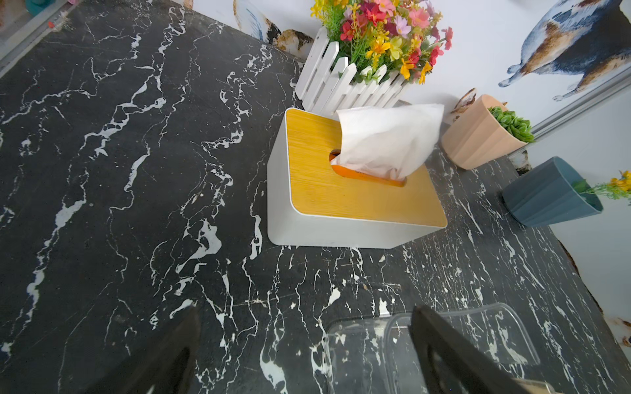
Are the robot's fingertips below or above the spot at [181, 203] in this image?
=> below
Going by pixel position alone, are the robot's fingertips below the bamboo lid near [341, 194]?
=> yes
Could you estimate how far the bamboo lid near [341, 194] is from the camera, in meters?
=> 0.222 m
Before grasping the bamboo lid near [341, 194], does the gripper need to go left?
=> no
